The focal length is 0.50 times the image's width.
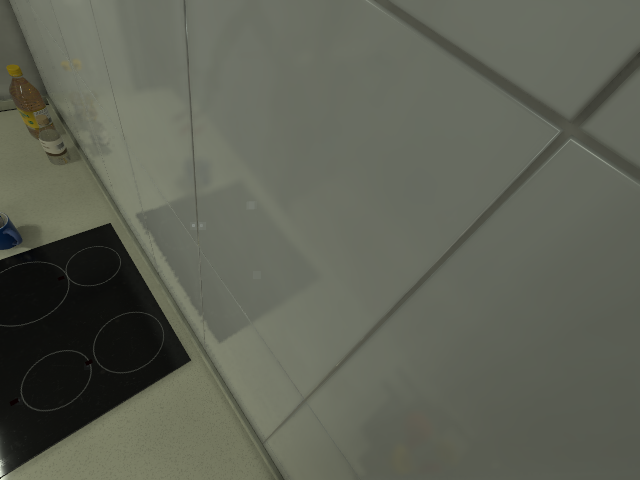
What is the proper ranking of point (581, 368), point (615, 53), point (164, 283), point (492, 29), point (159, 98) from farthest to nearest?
point (164, 283) > point (159, 98) > point (581, 368) > point (492, 29) > point (615, 53)

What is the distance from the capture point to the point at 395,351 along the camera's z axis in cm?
25.7

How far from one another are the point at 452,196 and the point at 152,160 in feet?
1.815

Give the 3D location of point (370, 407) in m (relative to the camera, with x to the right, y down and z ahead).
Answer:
(0.050, 0.165, 0.326)

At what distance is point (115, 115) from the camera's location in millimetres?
648

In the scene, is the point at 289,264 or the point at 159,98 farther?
the point at 159,98

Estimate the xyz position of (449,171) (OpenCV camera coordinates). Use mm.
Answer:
(63, -34, 162)

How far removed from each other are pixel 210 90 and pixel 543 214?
29.5 cm

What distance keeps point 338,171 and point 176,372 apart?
3.102ft

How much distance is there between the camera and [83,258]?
1076mm

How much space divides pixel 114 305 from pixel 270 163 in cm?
97.2

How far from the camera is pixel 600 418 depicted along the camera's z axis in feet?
0.508

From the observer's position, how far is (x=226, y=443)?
2.891ft

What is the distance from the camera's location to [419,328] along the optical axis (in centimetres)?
22.5

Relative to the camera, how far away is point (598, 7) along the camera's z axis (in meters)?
0.103

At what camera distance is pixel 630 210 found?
0.117m

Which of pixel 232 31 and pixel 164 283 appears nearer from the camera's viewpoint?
pixel 232 31

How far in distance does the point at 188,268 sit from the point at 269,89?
54.6cm

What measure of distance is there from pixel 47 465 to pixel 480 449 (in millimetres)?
997

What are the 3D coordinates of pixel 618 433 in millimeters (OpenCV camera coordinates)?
(136, 88, 151)

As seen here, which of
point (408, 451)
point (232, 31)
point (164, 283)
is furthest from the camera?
point (164, 283)

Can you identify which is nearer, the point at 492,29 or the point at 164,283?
the point at 492,29

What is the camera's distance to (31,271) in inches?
39.83
